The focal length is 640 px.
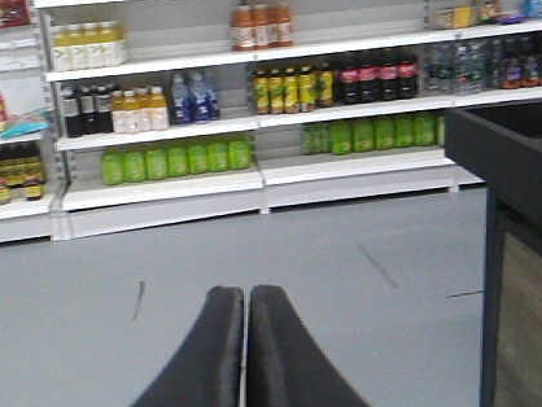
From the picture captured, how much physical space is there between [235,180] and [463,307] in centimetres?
127.2

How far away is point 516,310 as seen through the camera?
1.262 meters

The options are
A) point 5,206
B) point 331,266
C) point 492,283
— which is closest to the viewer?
point 492,283

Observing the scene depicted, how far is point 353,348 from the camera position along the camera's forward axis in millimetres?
1881

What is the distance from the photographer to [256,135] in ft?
10.706

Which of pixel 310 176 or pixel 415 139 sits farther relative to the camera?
pixel 415 139

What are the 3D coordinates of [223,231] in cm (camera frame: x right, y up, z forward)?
(-21.0, -12.3, 281.4)

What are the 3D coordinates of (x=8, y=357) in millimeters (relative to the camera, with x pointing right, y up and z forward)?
(-802, -469, 1965)

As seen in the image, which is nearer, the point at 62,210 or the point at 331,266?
the point at 331,266

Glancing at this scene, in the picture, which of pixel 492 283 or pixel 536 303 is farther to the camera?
pixel 492 283

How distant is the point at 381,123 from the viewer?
3187mm

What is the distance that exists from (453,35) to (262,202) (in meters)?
1.157

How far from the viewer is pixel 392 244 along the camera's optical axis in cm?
256.0

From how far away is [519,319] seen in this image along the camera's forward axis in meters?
1.255

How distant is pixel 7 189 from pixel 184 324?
1.311 m

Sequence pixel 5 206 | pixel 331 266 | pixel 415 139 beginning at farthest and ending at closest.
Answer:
pixel 415 139
pixel 5 206
pixel 331 266

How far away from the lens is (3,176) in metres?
2.955

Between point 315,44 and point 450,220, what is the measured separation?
103.5 cm

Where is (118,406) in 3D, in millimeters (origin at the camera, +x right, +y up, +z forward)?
(-400, -530, 1698)

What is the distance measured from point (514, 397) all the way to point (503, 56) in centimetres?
222.7

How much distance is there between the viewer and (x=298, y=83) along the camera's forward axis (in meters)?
2.971

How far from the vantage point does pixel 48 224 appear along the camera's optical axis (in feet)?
9.253

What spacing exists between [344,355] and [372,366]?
0.091 meters
